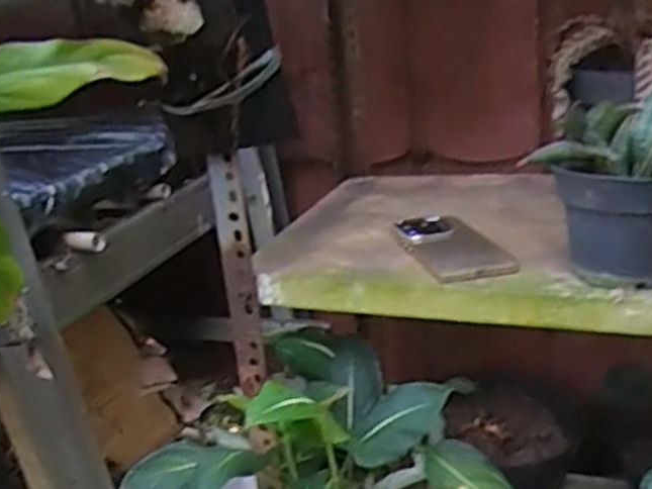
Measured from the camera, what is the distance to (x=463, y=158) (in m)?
1.201

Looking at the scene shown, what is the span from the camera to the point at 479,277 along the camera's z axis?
64.8cm

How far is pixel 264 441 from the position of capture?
2.499ft

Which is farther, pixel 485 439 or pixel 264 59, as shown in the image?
pixel 485 439

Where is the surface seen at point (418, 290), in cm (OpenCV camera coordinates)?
(8.4, 4.2, 65.5)

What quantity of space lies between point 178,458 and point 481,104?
744 mm

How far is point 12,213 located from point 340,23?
0.496 metres

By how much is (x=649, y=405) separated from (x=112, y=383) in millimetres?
823

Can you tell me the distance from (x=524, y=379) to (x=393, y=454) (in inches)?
18.90

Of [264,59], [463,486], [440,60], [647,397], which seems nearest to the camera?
[264,59]

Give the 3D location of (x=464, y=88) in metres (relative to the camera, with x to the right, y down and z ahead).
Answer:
(0.220, -0.249, 1.148)

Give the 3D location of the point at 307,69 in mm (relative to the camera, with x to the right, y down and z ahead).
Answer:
(-30, -287, 1187)

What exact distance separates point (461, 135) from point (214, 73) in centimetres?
64.7

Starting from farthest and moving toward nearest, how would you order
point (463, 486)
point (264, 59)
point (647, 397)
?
point (647, 397)
point (463, 486)
point (264, 59)

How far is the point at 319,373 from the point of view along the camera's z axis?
762mm

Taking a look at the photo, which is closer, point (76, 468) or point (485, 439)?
point (76, 468)

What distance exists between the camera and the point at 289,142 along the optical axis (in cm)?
116.9

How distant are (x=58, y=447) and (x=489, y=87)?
0.816m

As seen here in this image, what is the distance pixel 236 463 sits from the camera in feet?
2.083

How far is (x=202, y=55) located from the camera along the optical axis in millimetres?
606

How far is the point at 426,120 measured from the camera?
114.5 centimetres

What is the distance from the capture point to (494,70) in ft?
3.761

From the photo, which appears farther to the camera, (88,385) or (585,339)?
(88,385)
